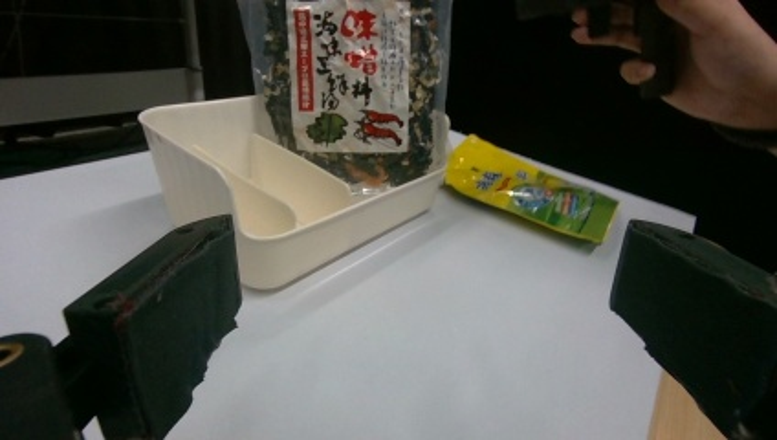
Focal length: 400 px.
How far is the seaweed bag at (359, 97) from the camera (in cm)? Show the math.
Actual size ≈ 15.5 cm
Endpoints: (262, 97), (444, 97)
Size in the image = 444 - 262 = 182 px
Distance = focal length * actual size / size in the image = 400 * 15.5 / 182 = 34.1 cm
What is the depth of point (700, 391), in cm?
6.8
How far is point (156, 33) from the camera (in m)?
1.626
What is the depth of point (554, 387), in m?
0.238
